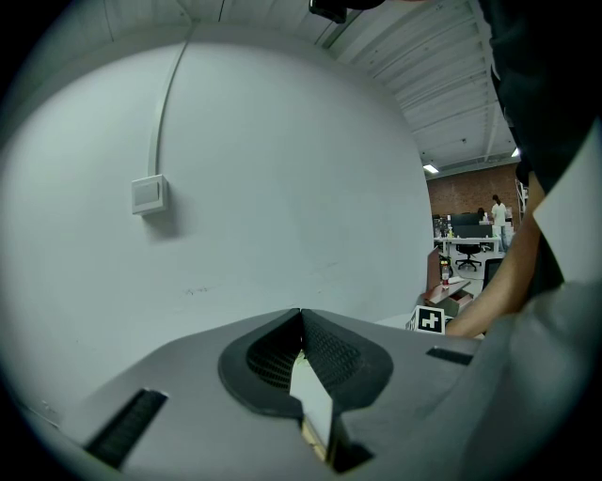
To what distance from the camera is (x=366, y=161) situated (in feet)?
2.099

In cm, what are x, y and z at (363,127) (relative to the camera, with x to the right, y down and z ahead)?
(35.7, -65.7, 65.3)

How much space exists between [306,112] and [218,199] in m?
0.511

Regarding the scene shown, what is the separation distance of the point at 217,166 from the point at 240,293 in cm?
36.9

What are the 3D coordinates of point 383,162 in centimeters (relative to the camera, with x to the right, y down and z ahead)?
(49.1, -47.4, 72.2)

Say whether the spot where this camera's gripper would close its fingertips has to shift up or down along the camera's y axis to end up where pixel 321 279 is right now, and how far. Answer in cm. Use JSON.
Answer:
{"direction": "down", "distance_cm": 8.9}

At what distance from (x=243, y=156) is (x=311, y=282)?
466 mm

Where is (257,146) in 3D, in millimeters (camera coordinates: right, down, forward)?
(-142, -301, 391)

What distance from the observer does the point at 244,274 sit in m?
0.378

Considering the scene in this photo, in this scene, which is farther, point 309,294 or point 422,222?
point 422,222

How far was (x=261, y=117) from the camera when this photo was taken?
393 millimetres

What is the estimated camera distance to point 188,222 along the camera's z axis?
0.310 meters

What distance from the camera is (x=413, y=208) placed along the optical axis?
3.026 ft

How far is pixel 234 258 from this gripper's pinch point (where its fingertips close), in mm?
321

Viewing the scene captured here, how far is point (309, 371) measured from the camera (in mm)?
334

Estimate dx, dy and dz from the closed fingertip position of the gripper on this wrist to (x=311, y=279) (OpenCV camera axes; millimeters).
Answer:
(27, 84, 370)

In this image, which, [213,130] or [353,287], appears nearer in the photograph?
[213,130]

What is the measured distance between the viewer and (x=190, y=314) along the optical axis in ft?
0.989

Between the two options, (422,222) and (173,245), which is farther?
(422,222)

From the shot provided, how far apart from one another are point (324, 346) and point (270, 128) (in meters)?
0.578

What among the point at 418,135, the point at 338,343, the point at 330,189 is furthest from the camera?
the point at 418,135

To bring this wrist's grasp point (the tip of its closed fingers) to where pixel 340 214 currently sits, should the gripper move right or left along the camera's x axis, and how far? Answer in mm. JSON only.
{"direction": "right", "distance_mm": 147}

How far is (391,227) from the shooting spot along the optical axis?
737 millimetres

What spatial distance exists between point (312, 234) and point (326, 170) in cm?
26.2

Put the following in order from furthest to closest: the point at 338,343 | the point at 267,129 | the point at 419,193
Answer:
the point at 419,193, the point at 267,129, the point at 338,343

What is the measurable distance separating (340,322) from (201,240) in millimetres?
381

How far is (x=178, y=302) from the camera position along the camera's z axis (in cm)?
28.8
